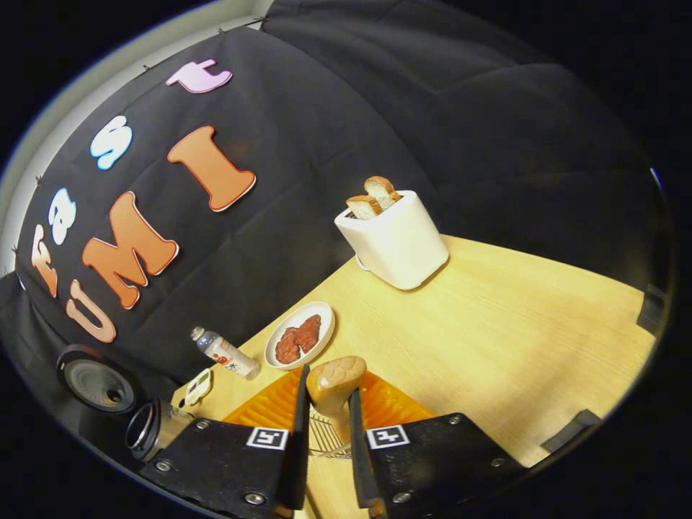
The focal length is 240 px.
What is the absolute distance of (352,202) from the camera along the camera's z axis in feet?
1.207

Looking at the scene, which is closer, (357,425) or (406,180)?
(357,425)

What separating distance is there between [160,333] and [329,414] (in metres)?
0.791

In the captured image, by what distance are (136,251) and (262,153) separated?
511mm

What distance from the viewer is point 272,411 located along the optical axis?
86mm

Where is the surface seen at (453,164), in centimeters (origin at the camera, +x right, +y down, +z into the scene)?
(32.6, -31.7, 57.7)

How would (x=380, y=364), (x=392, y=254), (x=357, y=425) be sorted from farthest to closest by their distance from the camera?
1. (x=392, y=254)
2. (x=380, y=364)
3. (x=357, y=425)

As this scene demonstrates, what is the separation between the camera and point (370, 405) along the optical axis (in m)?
0.097

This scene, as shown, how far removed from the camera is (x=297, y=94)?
522 mm

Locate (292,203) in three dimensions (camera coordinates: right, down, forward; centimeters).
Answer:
(-14.7, -17.8, 61.3)

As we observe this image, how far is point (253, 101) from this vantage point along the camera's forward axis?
0.490m

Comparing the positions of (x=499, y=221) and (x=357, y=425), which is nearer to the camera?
(x=357, y=425)

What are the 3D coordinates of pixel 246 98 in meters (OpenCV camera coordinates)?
(-0.280, -0.557, 0.480)

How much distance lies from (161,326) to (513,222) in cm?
118.8

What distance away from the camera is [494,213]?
1.911 feet

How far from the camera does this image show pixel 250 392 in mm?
395

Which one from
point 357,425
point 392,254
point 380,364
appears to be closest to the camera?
point 357,425

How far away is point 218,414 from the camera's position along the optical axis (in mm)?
365

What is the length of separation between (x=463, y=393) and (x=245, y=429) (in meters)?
0.219

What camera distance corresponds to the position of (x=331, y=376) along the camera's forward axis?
10.9 centimetres

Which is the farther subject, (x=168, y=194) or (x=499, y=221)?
(x=499, y=221)

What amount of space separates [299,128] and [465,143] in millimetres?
470

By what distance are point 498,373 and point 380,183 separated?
32.9 centimetres
